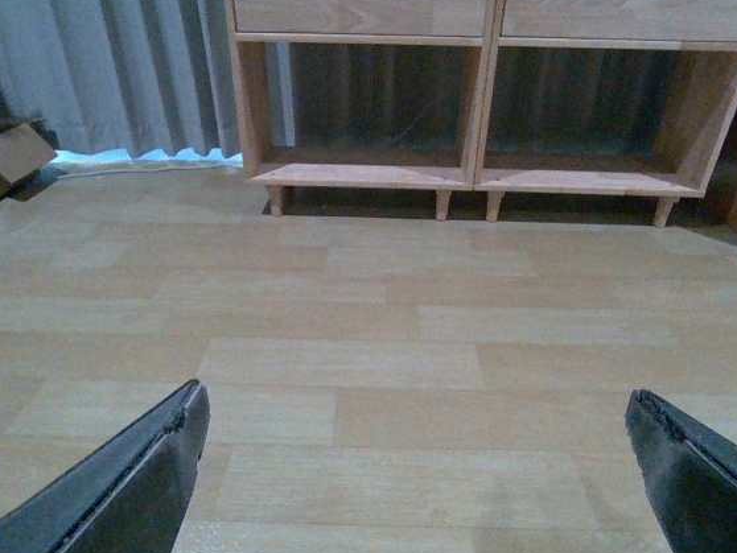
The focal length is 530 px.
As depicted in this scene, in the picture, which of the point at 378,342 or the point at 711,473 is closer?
the point at 711,473

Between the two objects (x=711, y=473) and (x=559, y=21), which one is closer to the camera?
(x=711, y=473)

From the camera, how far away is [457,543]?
62.7 cm

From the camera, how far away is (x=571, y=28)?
122.5 cm

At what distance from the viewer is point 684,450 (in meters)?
0.08

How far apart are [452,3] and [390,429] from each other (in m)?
0.95

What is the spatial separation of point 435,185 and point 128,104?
1108mm

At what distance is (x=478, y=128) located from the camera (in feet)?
4.50

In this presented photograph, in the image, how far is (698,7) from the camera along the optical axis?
3.902 ft

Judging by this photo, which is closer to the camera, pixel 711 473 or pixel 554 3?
pixel 711 473

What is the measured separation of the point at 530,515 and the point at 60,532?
2.282 ft

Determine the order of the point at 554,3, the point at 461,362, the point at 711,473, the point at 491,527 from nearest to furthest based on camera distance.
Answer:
the point at 711,473, the point at 491,527, the point at 461,362, the point at 554,3

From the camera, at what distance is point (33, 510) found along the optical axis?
65 mm

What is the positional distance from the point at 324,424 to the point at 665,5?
1181 mm

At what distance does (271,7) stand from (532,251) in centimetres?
82.9

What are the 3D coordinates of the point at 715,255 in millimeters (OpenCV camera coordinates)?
(849, -52, 1280)

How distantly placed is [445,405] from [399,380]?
91mm

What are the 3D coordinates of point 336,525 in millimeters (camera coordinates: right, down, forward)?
(-40, 311, 645)

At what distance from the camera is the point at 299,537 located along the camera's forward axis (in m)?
0.63

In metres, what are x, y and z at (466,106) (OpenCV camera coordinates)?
(0.271, -0.469, 1.466)

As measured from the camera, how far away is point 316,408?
2.662 feet

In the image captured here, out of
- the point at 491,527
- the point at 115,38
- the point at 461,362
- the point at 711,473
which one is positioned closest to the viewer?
the point at 711,473

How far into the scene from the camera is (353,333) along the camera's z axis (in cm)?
98.1
